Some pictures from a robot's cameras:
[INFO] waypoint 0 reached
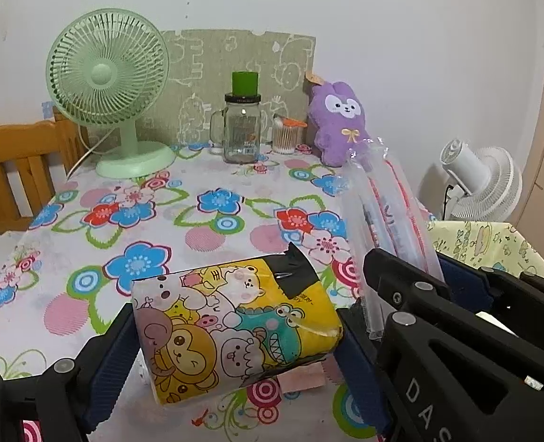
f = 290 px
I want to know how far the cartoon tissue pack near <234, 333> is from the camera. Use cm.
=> 9.4 centimeters, roughly.
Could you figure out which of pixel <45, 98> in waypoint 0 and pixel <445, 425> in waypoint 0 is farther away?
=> Farther: pixel <45, 98> in waypoint 0
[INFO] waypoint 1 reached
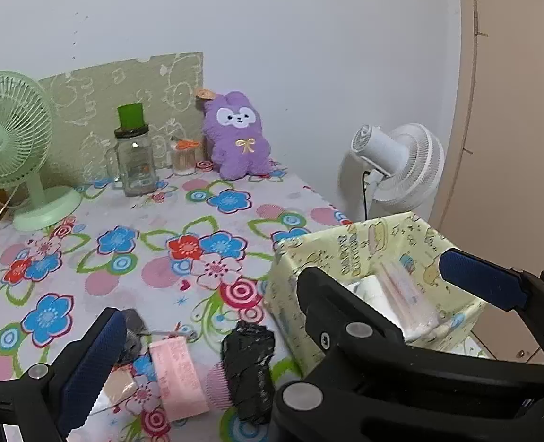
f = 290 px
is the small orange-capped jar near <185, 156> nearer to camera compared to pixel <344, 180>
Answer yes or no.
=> Yes
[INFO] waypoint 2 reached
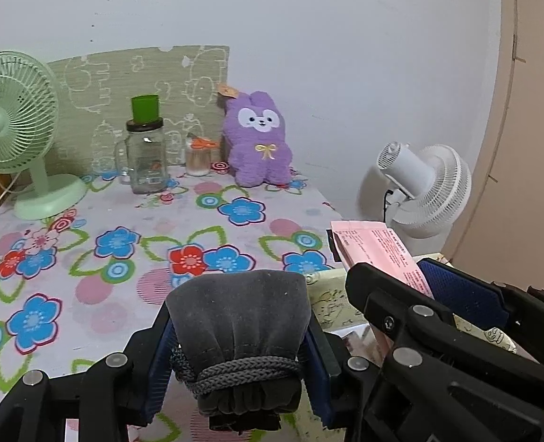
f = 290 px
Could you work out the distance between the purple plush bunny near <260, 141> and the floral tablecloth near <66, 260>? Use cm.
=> About 42.2 centimeters, straight-line.
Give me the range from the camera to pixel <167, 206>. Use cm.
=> It's 50.0 centimeters away.
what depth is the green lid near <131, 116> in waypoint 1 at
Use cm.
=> Maybe 49.2 centimeters.
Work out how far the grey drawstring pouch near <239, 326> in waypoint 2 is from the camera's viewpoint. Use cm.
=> Estimated at 8.7 centimeters.
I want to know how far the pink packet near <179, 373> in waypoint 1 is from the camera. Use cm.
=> Close to 24.2 centimeters.
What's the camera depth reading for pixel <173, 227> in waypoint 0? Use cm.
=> That's 39.2 centimeters.
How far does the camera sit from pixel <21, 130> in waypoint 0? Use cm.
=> Maybe 51.1 centimeters.
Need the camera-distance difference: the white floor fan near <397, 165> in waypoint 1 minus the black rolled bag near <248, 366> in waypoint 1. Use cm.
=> The white floor fan near <397, 165> in waypoint 1 is 55.5 centimeters farther back.
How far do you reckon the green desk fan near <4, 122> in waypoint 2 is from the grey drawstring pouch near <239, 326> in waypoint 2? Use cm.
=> 47.0 centimeters or so.
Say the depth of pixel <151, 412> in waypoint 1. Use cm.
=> Its depth is about 21.0 centimeters.
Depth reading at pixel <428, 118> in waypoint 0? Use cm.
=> Roughly 77.5 centimeters from the viewpoint.
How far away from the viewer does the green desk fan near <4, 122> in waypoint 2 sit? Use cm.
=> 28.1 centimeters.
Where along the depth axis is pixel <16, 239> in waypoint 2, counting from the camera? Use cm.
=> Pixel <16, 239> in waypoint 2 sits about 36.2 centimeters away.
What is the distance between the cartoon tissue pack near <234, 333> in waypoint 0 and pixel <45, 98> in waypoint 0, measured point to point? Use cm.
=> It comes to 77.9 centimeters.
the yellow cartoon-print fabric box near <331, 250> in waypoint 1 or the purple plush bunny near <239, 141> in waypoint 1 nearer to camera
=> the yellow cartoon-print fabric box
